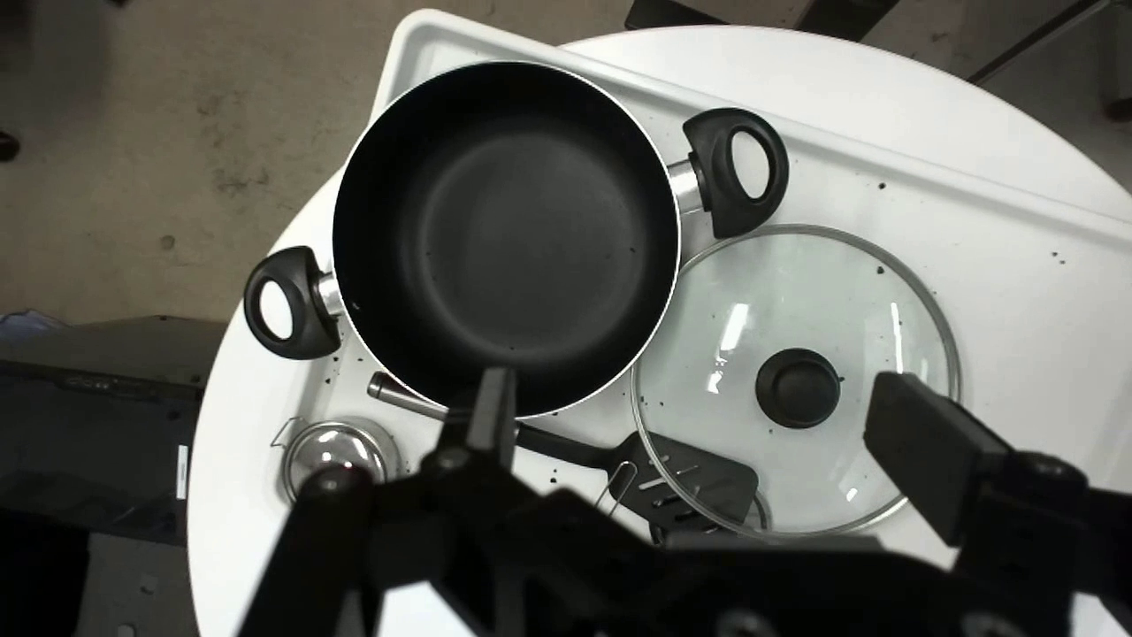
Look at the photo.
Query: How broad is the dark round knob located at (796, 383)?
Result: 60 millimetres
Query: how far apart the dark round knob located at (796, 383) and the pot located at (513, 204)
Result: 271 millimetres
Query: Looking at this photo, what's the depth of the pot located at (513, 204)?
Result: 554 millimetres
